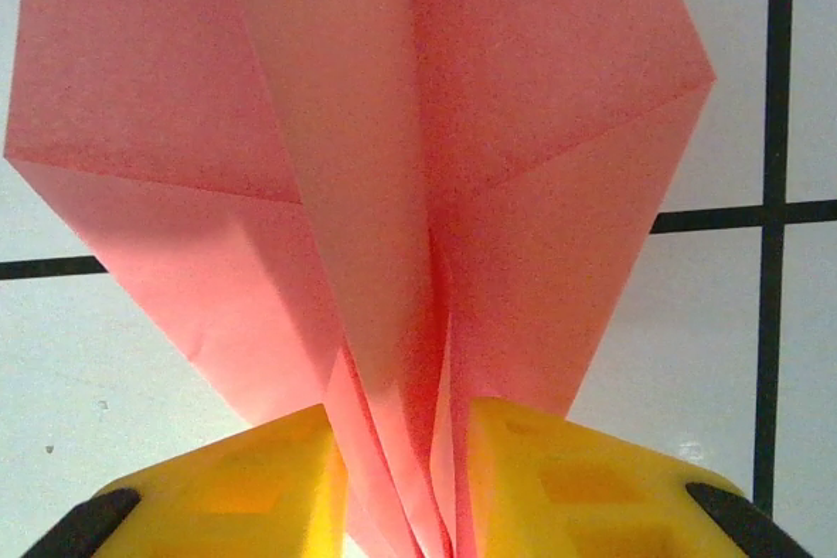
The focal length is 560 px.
- distance from camera to the paper located at (x=363, y=125) (cm): 8.0
- in-plane offset from the gripper axis to the paper located at (x=363, y=125) (cm): 0.6 to the left / 4.9 up
